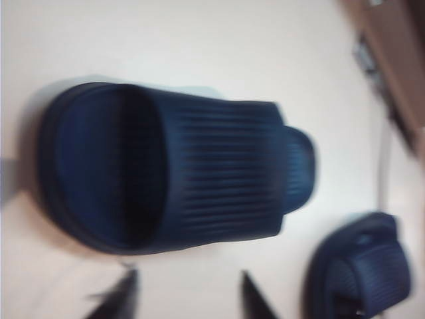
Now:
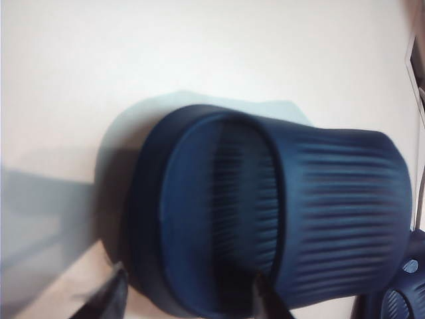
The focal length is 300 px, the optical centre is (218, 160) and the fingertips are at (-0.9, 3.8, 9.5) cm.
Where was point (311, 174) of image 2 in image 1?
[192, 134]
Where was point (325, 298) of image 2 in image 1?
[215, 239]
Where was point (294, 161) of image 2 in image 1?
[176, 122]
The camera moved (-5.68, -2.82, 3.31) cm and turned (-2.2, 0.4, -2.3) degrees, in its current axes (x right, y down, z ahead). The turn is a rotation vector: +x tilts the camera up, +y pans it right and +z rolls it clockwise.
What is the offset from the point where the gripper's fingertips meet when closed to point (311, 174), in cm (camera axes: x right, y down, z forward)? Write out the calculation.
In image 1: (192, 134)
Lens distortion: small
With the camera's turn undone = (192, 134) rotated by (2.2, -0.4, 2.3) degrees = (191, 121)
Disparity in x = 191 - 311 = -120 px
Pixels from centre = 191 - 218 = -27 px
Depth = (focal length * move right - pixels from centre * move ahead) / disparity = (300 * (-5.68) - (-27) * 3.31) / (-120) = (-1704 - (-89.37)) / (-120) = -1614.63 / (-120) = 13.5 cm
Right of the camera = (x - centre x) * depth / focal length = (311 - 218) * 13.5 / 300 = 4.2 cm
Down from the camera = (y - centre y) * depth / focal length = (174 - 160) * 13.5 / 300 = 0.6 cm
From the fingertips = (right, down, depth) - fingertips = (4.2, 0.6, 13.5) - (-0.9, 3.8, 9.5) = (5.1, -3.2, 4.0) cm
Would the fingertips close on that exact spot? no
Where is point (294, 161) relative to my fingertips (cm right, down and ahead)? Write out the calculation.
In image 1: (176, 122)
Lens distortion: small
With the camera's turn undone = (176, 122) rotated by (2.2, -0.4, 2.3) degrees = (175, 108)
Disparity in x = 175 - 294 = -119 px
Pixels from centre = 175 - 218 = -43 px
Depth = (focal length * move right - pixels from centre * move ahead) / disparity = (300 * (-5.68) - (-43) * 3.31) / (-119) = (-1704 - (-142.33)) / (-119) = -1561.67 / (-119) = 13.1 cm
Right of the camera = (x - centre x) * depth / focal length = (294 - 218) * 13.1 / 300 = 3.3 cm
Down from the camera = (y - centre y) * depth / focal length = (161 - 160) * 13.1 / 300 = 0.0 cm
From the fingertips = (right, down, depth) - fingertips = (3.3, 0.0, 13.1) - (-0.9, 3.8, 9.5) = (4.2, -3.8, 3.6) cm
Would the fingertips close on that exact spot? no
